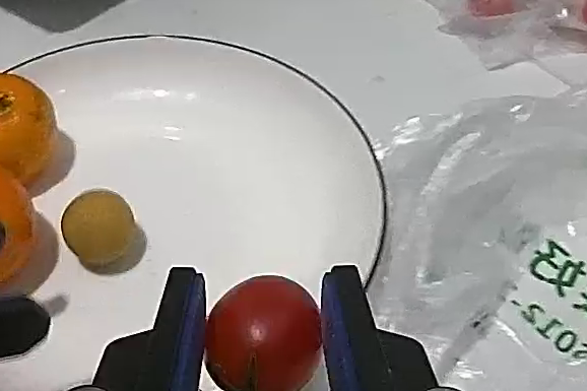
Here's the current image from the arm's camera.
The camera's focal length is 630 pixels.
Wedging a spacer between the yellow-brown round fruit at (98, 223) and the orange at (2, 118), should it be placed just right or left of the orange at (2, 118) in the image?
Right.
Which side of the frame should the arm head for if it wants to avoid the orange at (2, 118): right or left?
Right.
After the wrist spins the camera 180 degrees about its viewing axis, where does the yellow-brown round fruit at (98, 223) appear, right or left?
Right.
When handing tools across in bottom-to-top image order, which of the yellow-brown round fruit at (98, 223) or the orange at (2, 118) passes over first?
The yellow-brown round fruit.
